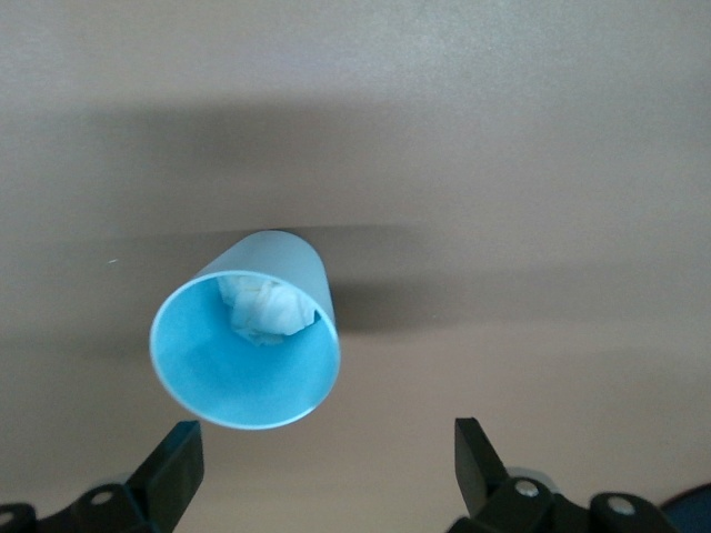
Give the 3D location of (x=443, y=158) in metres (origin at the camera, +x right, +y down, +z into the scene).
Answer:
(0.045, -0.058, 0.224)

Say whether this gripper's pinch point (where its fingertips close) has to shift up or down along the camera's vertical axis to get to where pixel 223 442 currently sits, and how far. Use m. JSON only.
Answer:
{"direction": "down", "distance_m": 0.062}

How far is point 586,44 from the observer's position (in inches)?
8.05

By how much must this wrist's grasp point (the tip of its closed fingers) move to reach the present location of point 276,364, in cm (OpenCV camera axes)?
(-3.1, -1.1, 5.5)

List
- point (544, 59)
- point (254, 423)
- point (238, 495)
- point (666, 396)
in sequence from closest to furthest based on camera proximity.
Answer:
point (254, 423) → point (544, 59) → point (666, 396) → point (238, 495)

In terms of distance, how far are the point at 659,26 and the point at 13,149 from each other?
325 mm

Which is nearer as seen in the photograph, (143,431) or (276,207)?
(276,207)

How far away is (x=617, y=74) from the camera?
0.210 metres

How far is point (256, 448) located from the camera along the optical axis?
0.301m

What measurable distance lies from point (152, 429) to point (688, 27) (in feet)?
1.258

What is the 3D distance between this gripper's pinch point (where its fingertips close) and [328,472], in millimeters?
172

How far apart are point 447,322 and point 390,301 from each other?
0.125 ft

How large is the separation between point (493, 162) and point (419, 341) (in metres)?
0.115

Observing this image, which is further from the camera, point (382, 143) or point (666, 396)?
point (666, 396)

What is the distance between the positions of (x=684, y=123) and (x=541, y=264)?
0.100 m

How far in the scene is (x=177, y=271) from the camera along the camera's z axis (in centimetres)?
24.8

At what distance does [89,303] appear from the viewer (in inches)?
10.04

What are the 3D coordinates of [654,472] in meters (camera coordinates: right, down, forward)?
(0.219, 0.151, 0.315)

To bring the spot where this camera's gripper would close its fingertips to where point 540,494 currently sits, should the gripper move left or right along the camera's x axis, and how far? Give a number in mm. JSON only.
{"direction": "right", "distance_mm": 54}

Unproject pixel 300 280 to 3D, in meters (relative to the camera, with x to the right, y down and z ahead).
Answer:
(-0.024, 0.005, 0.179)

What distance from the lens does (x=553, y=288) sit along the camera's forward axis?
0.255m

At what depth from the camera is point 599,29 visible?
7.95 inches

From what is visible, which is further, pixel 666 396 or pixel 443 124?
pixel 666 396

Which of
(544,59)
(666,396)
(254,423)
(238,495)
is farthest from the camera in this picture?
(238,495)

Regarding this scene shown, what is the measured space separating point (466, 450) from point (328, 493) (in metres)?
0.225

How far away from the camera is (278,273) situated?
0.562 ft

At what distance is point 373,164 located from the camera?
8.87 inches
